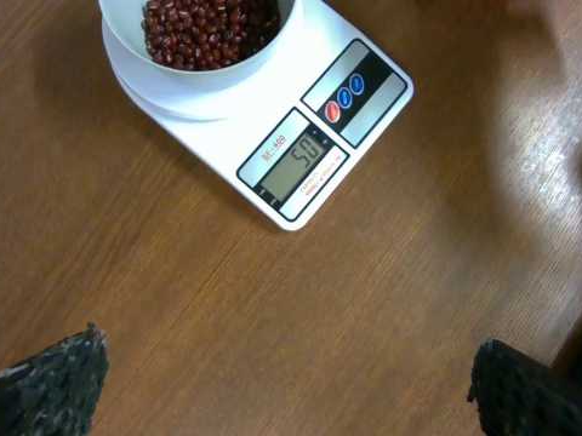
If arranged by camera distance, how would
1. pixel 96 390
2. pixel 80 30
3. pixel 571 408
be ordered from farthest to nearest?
1. pixel 80 30
2. pixel 96 390
3. pixel 571 408

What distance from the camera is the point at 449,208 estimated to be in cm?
30.7

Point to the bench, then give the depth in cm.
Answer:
[150, 303], 29.2 cm

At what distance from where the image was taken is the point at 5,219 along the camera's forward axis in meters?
0.298

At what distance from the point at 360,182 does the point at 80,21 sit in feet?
0.859

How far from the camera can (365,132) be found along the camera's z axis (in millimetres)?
297

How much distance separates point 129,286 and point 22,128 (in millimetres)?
151

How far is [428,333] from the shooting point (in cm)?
29.5

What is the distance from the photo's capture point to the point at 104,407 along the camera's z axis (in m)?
0.282

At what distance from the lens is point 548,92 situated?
0.321 m

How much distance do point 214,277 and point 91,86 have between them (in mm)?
181

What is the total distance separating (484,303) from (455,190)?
0.090m

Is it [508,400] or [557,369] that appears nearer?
[508,400]

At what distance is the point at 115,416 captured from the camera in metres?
0.282

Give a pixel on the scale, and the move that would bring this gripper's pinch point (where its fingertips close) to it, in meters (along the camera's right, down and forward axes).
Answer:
(375,109), offset (0.064, -0.117, 0.204)

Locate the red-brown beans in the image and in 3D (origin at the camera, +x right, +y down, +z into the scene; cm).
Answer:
(205, 27), at (-5.8, -12.9, 26.7)

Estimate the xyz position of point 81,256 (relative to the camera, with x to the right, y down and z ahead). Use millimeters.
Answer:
(-157, 29, 296)

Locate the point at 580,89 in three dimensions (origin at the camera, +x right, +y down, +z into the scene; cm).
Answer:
(24.2, -10.8, 32.2)

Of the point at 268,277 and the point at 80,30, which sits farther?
the point at 80,30

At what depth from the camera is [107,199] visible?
302mm
